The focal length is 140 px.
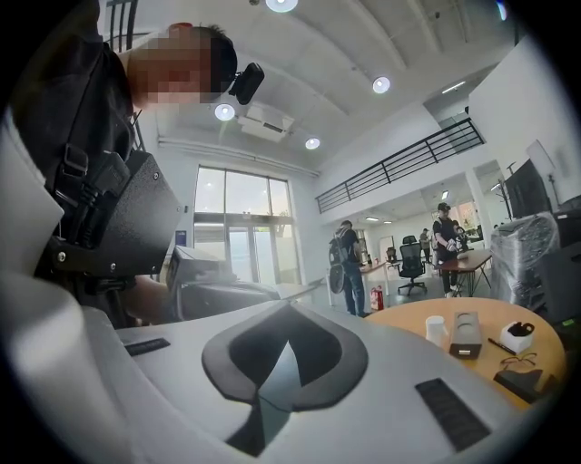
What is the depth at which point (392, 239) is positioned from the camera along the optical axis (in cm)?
803.4

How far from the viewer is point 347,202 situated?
6.277 meters

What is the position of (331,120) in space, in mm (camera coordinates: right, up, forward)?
(1919, 5129, 5228)

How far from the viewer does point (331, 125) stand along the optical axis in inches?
217.78

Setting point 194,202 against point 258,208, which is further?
point 258,208

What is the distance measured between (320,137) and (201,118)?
5.554 metres

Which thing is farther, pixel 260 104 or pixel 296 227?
pixel 296 227

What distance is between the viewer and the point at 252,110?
3.918 m

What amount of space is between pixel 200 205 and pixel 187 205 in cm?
54.7

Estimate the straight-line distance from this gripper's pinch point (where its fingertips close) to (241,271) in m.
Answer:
5.670

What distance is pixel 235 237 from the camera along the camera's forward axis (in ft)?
17.466

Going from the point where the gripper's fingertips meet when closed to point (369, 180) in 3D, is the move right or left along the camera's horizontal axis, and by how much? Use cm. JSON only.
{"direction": "right", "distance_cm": 345.2}

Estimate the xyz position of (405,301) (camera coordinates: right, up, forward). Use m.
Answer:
(2.855, -1.792, 2.575)

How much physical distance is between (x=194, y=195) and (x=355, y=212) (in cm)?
677.5

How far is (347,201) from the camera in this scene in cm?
628.2

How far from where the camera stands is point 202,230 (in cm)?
461.0

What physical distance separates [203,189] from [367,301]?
6.646 metres

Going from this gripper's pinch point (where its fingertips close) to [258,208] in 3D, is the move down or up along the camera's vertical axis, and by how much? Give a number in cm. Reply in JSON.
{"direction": "up", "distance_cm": 101.5}

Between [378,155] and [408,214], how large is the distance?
4.678 m

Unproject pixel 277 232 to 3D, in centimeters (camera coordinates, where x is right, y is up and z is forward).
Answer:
(-63.9, -13.6, 650.1)

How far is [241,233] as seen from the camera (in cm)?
551.3

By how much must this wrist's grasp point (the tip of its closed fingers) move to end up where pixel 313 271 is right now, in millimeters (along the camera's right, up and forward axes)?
(1183, -2094, 6661)

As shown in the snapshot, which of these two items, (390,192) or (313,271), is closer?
(390,192)

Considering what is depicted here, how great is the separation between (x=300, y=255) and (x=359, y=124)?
22.897ft

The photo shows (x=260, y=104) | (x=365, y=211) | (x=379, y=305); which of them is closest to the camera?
(x=379, y=305)

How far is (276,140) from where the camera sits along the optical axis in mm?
5351

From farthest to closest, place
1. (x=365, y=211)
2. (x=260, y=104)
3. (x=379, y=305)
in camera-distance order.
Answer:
(x=365, y=211), (x=260, y=104), (x=379, y=305)
